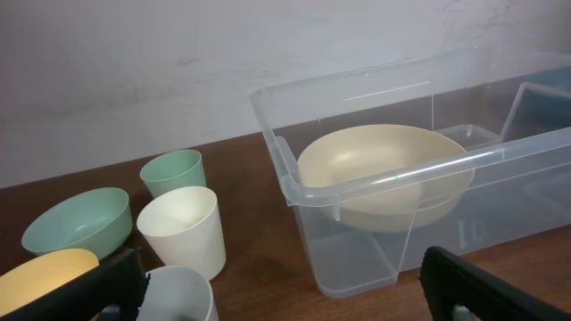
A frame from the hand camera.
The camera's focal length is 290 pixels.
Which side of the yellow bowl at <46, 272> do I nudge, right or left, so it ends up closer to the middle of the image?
Left.
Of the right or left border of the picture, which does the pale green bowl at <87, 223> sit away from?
Right.
